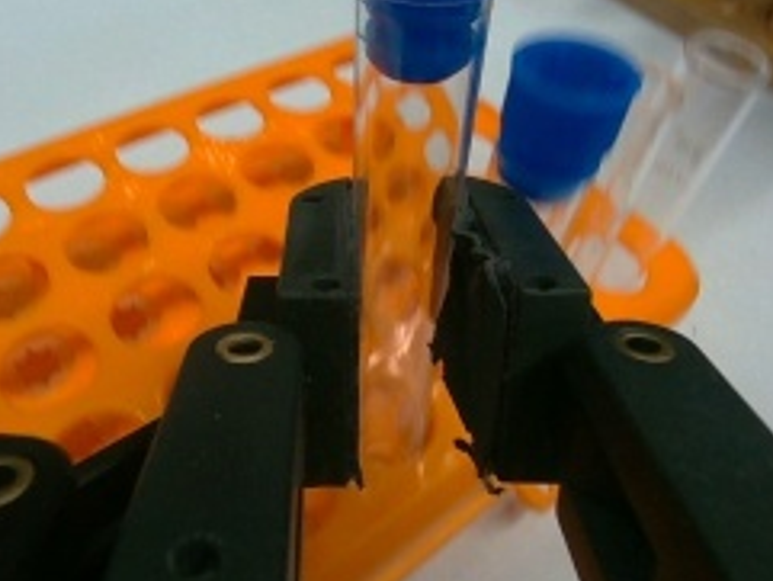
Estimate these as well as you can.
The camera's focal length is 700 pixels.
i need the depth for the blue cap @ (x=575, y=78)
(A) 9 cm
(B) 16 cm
A
